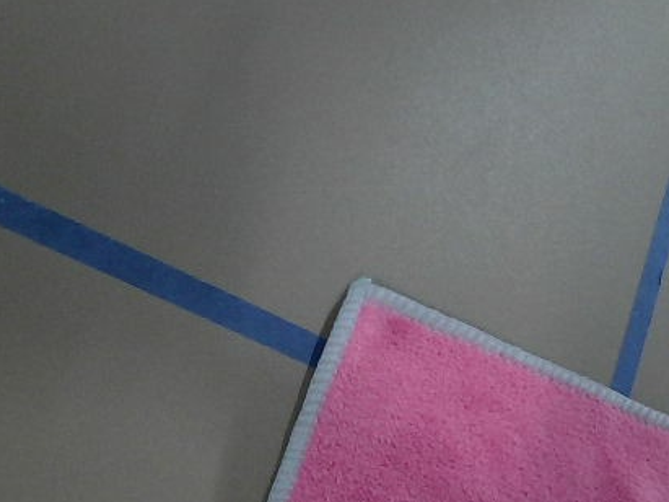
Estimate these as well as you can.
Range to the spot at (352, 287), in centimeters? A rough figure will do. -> 25
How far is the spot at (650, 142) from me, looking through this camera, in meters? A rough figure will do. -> 0.30
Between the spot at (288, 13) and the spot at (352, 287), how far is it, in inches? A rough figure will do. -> 4
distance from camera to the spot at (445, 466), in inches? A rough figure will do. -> 10
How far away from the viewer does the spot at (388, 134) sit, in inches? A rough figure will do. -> 10
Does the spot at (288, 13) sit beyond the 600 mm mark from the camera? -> no
